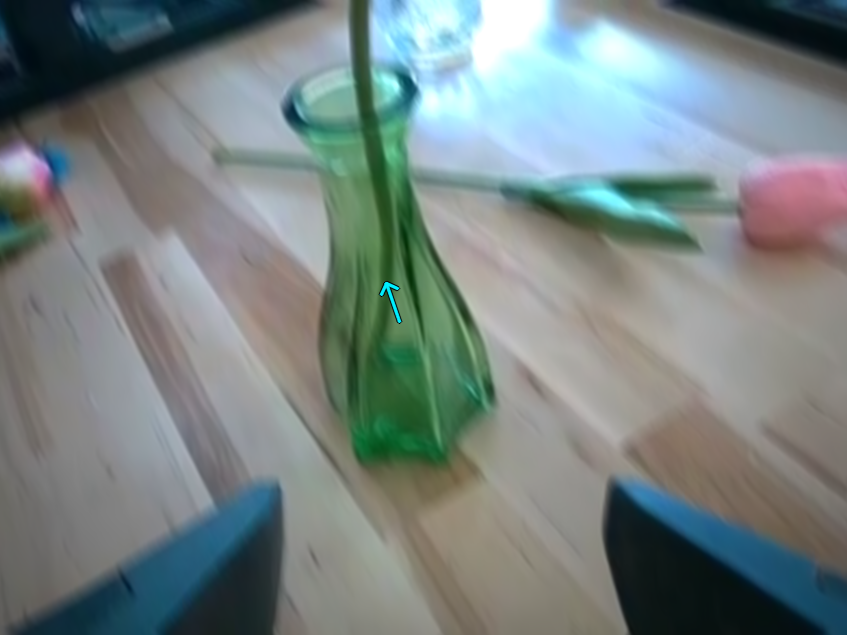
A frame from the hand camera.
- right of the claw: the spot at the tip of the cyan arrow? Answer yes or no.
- no
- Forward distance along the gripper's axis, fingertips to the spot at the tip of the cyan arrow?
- 4.7 in or so.
